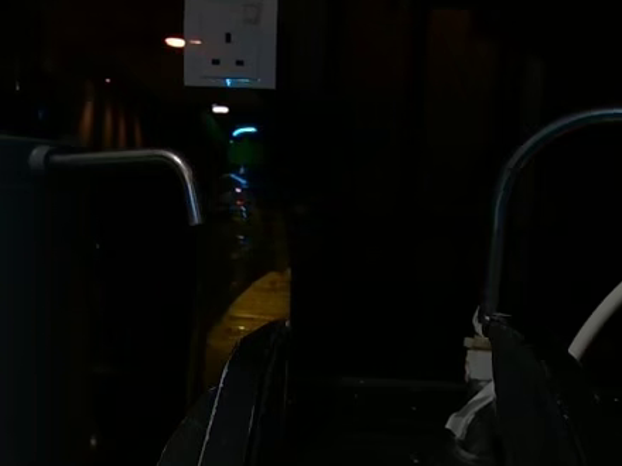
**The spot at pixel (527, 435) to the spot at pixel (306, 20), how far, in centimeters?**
46.3 cm

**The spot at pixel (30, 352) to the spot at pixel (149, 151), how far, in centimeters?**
13.5 cm

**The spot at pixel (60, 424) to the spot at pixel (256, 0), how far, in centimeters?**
36.2 cm

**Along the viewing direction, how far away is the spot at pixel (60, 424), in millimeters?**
338 mm

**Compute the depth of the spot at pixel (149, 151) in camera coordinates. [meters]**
0.284 m

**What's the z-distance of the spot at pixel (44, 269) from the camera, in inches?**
12.7 in

